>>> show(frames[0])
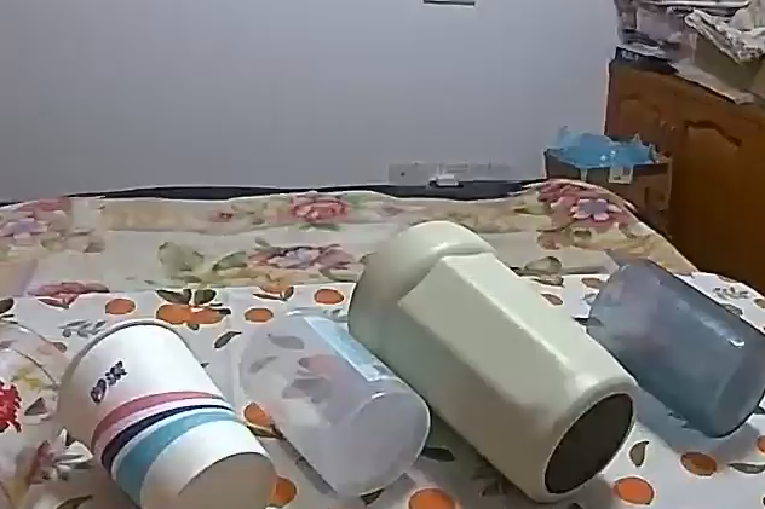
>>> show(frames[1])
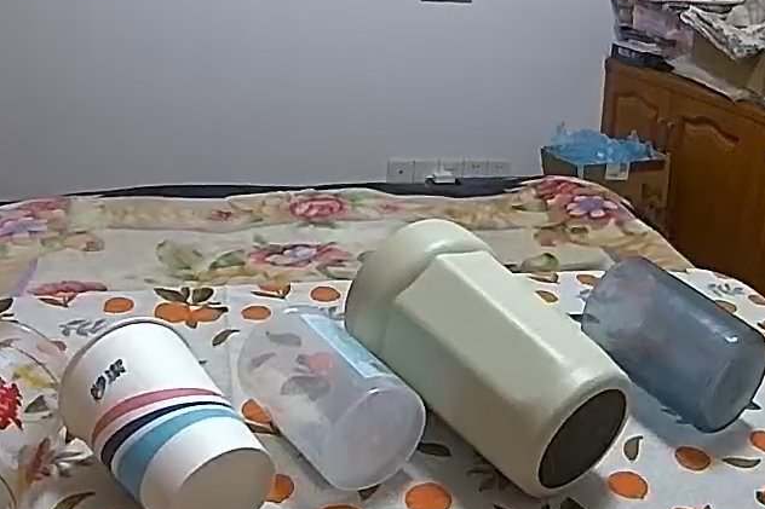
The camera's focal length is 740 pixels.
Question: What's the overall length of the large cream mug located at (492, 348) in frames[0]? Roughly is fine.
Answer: 15 cm

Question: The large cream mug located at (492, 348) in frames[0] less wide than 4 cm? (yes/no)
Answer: no

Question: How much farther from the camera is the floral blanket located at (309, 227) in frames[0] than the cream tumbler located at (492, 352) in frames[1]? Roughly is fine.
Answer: 106 cm

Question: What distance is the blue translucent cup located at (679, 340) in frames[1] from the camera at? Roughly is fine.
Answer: 36 cm

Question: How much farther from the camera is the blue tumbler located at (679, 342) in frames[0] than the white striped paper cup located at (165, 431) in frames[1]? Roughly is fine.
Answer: 8 cm

